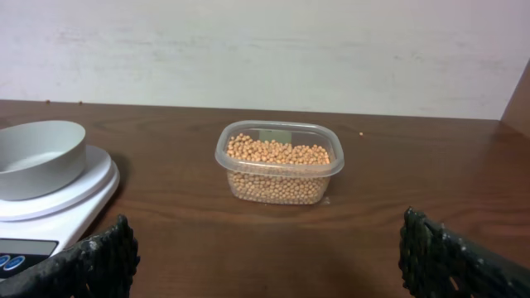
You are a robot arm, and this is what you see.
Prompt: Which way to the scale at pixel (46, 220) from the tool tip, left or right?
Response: My answer: left.

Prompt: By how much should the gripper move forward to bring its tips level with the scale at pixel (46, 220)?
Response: 15.1 centimetres from the fingertips.

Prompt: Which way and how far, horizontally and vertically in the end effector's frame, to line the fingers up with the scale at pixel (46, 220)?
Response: Move the gripper 23.0 centimetres left and 11.7 centimetres down.

